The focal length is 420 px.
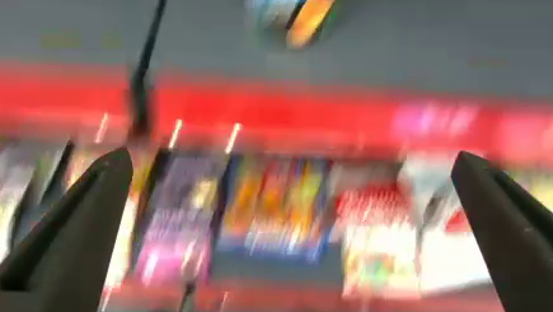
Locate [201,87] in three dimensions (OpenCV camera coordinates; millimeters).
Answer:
(-52, -46, 287)

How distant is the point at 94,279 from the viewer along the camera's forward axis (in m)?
0.097

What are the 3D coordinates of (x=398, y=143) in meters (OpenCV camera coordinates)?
(0.084, -0.008, 0.291)

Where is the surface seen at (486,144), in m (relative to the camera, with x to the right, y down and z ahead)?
(0.146, -0.007, 0.295)

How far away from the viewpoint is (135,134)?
29.3 centimetres

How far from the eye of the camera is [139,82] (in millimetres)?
288

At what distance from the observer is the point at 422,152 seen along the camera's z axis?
11.55 inches

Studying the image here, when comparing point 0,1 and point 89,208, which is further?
point 0,1

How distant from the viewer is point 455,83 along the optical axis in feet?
1.025

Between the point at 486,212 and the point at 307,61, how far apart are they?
22.1cm

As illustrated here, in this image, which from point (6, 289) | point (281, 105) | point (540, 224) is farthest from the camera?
point (281, 105)

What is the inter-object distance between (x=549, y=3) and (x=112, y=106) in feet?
1.285

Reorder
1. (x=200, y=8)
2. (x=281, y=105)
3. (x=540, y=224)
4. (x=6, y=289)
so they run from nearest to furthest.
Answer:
1. (x=6, y=289)
2. (x=540, y=224)
3. (x=281, y=105)
4. (x=200, y=8)

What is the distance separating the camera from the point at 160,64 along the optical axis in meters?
0.297

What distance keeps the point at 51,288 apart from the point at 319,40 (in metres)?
0.288

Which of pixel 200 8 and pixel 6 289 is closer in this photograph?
pixel 6 289

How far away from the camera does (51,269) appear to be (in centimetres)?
8.1

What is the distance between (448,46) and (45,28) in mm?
312

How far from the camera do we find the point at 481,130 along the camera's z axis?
292mm

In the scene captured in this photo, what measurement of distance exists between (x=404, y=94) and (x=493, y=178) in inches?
7.61

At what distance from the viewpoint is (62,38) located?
1.012 feet

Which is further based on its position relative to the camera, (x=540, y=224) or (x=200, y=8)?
(x=200, y=8)

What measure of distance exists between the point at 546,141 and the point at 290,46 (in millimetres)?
195
